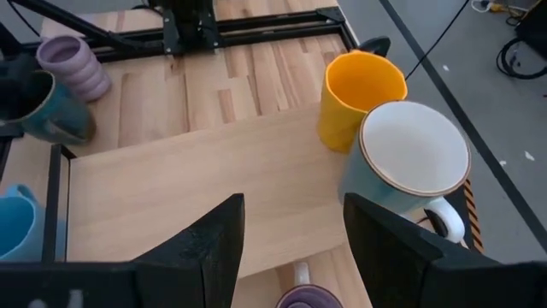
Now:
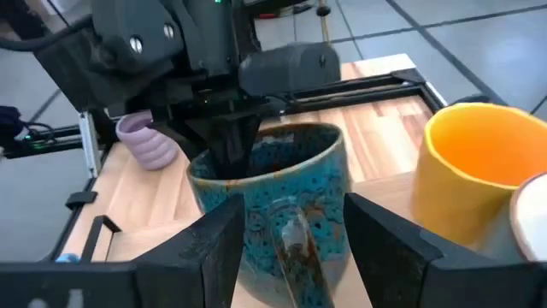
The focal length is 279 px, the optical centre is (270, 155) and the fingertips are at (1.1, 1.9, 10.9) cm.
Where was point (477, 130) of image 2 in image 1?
[362, 73]
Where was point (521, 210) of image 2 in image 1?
[365, 128]
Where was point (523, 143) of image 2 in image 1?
[388, 85]
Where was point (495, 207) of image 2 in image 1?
[356, 127]
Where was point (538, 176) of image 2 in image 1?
[381, 107]
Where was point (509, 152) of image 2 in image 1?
[380, 90]
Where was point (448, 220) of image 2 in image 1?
[337, 136]
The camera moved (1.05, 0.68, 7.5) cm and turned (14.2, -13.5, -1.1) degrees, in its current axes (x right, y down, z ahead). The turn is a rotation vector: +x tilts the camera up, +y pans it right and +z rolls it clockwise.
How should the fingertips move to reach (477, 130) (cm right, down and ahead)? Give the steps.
Match in image 1: (362, 73)
Lens distortion: small
Without the rotation = (362, 73) rotated by (-14.2, 13.5, 1.1) degrees = (438, 142)
Parallax in x = 438 − 477 = -39 px
Pixels from centre = 438 − 270 = 168 px
Depth = (focal length × move right − pixels from centre × move ahead) ÷ parallax = (279 × 1.05 − 168 × 7.5) ÷ (-39) = (292.95 − 1260) ÷ (-39) = -967.05 ÷ (-39) = 24.8 cm
Right of the camera ≈ 18.7 cm
Down from the camera ≈ -2.3 cm
From the fingertips = (right, down, depth) − fingertips = (18.7, -2.3, 24.8) − (1.1, 1.9, 10.9) = (17.6, -4.2, 13.9) cm
Between the fingers? no
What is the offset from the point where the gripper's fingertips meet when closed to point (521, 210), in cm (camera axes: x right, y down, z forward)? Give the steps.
Match in image 1: (365, 128)
Lens distortion: small
Without the rotation = (365, 128) rotated by (-14.2, 13.5, 1.1) degrees = (448, 202)
Parallax in x = 448 − 521 = -73 px
Pixels from centre = 448 − 270 = 178 px
Depth = (focal length × move right − pixels from centre × move ahead) ÷ parallax = (279 × 1.05 − 178 × 7.5) ÷ (-73) = (292.95 − 1335) ÷ (-73) = -1042.05 ÷ (-73) = 14.3 cm
Right of the camera ≈ 13.1 cm
Down from the camera ≈ 2.9 cm
From the fingertips = (right, down, depth) − fingertips = (13.1, 2.9, 14.3) − (1.1, 1.9, 10.9) = (12.0, 1.0, 3.4) cm
Between the fingers? no
